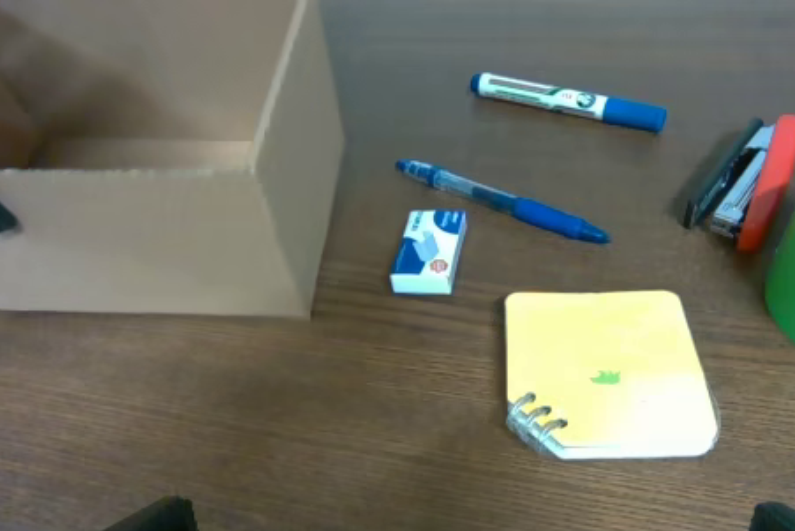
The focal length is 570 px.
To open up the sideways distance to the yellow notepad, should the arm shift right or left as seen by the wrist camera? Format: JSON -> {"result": "left"}
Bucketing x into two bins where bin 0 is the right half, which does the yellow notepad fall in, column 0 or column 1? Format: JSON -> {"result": "column 0"}
